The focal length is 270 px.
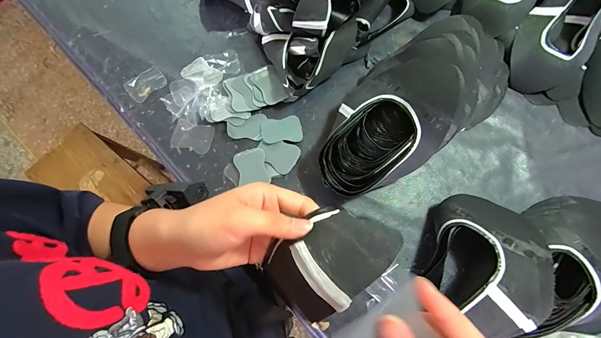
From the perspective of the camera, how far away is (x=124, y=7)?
596 mm

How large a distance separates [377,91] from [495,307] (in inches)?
14.22

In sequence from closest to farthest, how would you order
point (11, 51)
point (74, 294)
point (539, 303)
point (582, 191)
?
point (74, 294)
point (539, 303)
point (582, 191)
point (11, 51)

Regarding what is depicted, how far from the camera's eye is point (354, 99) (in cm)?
47.4

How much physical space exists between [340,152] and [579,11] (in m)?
0.587

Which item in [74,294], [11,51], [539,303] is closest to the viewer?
[74,294]

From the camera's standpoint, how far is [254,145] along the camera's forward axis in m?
0.524

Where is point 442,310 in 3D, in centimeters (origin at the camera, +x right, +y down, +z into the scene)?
(8.2, 8.1, 15.6)

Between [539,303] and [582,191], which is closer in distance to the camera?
[539,303]

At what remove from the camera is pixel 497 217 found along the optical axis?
447 mm

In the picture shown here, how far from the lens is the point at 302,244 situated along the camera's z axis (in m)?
0.201

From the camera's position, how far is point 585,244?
41.2 cm

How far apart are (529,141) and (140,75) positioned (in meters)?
0.788

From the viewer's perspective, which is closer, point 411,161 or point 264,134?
point 411,161

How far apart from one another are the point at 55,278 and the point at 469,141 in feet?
2.068

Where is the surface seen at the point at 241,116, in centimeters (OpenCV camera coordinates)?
(-11.5, -10.4, 53.0)

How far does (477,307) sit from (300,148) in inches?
14.67

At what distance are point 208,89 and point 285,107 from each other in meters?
0.159

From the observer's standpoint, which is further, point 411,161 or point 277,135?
point 277,135

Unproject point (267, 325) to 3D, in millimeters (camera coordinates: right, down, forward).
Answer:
(-51, 244, 422)

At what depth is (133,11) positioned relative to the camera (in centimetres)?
59.0

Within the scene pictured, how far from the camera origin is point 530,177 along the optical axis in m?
0.518

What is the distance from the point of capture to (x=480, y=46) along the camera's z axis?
451 millimetres
